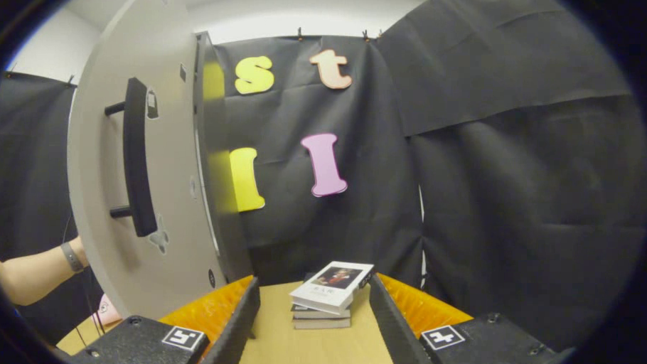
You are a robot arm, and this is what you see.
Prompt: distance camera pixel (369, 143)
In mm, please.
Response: 1078

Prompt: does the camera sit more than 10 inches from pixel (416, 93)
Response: yes

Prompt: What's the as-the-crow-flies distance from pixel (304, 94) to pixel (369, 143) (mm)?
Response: 414

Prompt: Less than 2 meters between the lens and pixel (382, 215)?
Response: yes

